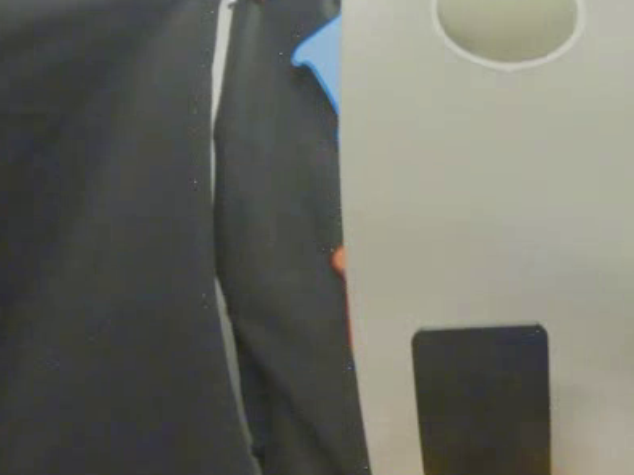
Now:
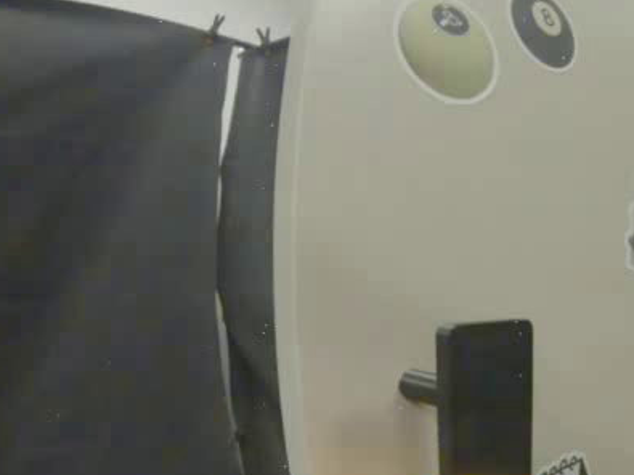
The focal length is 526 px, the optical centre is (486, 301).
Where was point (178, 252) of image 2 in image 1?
[168, 235]
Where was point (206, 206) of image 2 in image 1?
[197, 178]
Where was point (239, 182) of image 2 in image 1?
[238, 147]
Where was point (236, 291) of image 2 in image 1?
[241, 277]
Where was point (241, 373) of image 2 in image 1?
[254, 374]
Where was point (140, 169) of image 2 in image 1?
[116, 139]
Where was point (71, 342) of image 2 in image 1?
[47, 355]
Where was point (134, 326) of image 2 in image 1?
[120, 329]
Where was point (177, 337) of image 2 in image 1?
[174, 338]
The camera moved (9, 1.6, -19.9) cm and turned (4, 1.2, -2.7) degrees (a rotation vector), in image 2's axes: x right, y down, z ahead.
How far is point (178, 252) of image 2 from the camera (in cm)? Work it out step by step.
In image 1: (168, 235)
Lens distortion: too large to triangulate
Depth ≈ 104.7 cm
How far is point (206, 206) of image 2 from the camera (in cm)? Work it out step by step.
In image 1: (197, 178)
Lens distortion: too large to triangulate
Depth ≈ 110.6 cm
